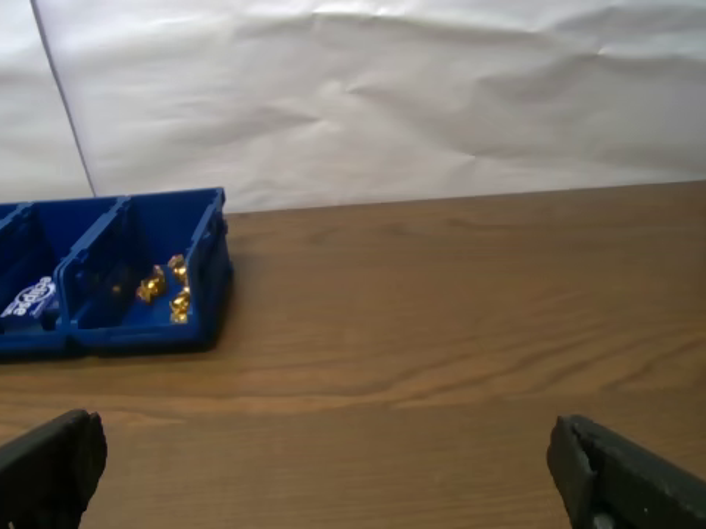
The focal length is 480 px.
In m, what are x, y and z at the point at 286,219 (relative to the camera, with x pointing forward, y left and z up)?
(0.583, 0.082, 0.054)

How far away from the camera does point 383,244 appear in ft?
1.707

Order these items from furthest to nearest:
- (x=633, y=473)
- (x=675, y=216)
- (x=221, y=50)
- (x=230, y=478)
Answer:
(x=675, y=216) → (x=221, y=50) → (x=230, y=478) → (x=633, y=473)

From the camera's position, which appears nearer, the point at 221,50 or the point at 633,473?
the point at 633,473

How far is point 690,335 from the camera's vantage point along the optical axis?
37.4 cm

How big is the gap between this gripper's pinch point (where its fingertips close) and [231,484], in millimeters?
209

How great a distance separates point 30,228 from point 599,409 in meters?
0.503

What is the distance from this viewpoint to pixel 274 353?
372 mm

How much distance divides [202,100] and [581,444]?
0.529 m

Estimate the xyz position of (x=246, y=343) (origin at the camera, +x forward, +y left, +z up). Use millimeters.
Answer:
(384, 86, -63)

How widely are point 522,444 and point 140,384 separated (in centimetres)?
26.4

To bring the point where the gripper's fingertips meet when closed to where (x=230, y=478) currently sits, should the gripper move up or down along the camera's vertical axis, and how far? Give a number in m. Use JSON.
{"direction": "down", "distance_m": 0.094}

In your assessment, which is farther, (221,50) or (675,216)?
(675,216)

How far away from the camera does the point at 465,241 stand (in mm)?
519

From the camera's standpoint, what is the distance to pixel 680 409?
1.025 feet

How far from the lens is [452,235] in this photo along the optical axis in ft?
1.741

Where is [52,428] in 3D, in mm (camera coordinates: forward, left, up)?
(82, 53, -29)

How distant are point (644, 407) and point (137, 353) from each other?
36.5cm

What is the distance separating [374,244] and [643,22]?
1.209 feet

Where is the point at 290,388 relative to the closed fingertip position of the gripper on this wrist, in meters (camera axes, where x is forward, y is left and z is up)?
(0.240, 0.040, -0.057)

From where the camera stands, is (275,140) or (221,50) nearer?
(221,50)

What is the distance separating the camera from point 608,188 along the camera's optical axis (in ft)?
2.052

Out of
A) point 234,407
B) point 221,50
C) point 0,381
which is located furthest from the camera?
point 221,50

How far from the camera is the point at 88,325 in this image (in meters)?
0.359

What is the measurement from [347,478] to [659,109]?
1.821 feet

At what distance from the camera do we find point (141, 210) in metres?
0.460

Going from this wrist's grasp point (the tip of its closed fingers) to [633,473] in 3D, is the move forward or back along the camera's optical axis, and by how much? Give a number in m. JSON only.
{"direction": "back", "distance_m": 0.024}
